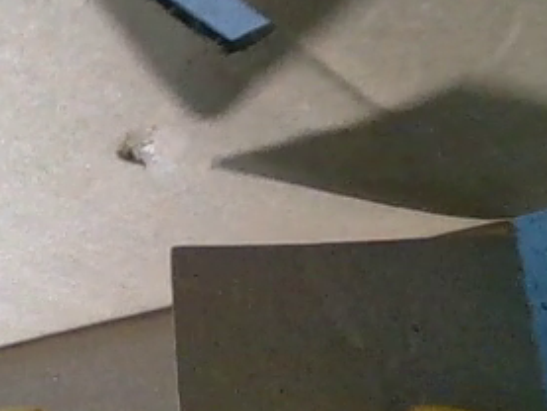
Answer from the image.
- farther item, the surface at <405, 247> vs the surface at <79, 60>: surface at <405, 247>
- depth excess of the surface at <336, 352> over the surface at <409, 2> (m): 0.028
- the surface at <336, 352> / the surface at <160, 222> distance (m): 0.034
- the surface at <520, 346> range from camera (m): 0.103
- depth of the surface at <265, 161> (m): 0.097
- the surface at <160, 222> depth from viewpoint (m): 0.116
